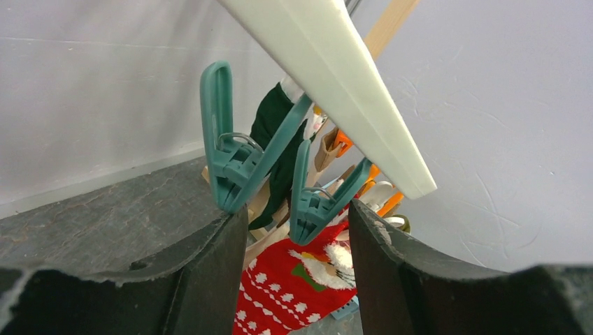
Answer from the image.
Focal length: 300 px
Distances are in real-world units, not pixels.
[INFO] point (273, 302) ↔ point (77, 128) distance: 0.361 meters
[INFO] closer: point (101, 170) or the teal clip seen at (318, 202): the teal clip seen at (318, 202)
[INFO] sensor-to-dark green sock seen at (273, 114) distance: 0.430 meters
[INFO] the dark green sock seen at (273, 114)–the teal clip seen at (318, 202) distance: 0.299 meters
[INFO] point (198, 172) observed depth: 0.612 meters
